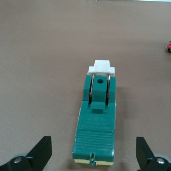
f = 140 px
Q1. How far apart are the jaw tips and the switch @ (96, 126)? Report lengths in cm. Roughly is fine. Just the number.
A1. 2

